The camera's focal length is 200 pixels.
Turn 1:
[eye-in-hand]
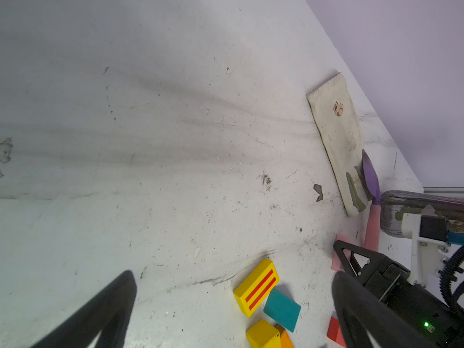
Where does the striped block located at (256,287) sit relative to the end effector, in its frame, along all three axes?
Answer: Right: 1.0 in, down: 5.1 in and forward: 3.4 in.
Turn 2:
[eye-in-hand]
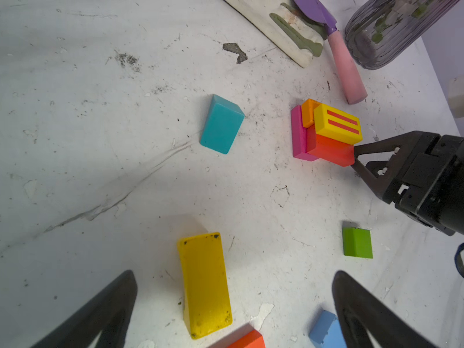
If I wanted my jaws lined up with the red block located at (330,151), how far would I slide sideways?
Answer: Right: 4.3 in.
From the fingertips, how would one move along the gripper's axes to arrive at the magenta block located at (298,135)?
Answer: Right: 3.0 in, up: 0.8 in and forward: 6.3 in.
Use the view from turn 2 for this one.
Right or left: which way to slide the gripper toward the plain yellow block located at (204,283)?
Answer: Left.
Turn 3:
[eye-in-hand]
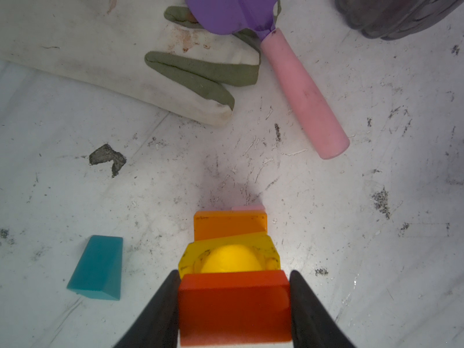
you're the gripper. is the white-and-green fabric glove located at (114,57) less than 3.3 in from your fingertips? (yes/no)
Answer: No.
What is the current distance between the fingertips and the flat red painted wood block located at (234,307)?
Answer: Approximately 0.7 in.
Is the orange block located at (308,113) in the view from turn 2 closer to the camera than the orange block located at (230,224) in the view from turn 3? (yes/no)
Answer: No.
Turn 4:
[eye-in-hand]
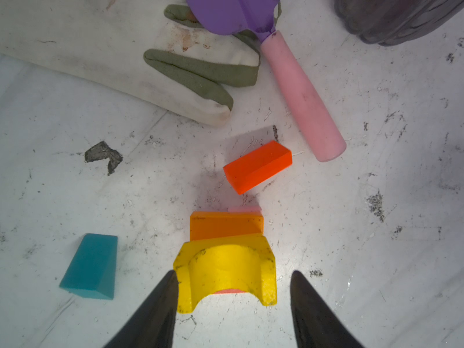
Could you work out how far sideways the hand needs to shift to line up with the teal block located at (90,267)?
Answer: Left: 4.7 in.
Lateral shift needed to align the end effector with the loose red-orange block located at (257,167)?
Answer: Right: 0.7 in.
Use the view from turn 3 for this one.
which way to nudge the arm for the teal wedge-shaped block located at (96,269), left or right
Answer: Left.
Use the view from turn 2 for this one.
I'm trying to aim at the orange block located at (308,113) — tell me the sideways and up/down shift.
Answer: Right: 3.3 in and up: 1.7 in.
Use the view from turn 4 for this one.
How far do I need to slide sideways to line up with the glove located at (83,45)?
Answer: Left: 4.7 in.
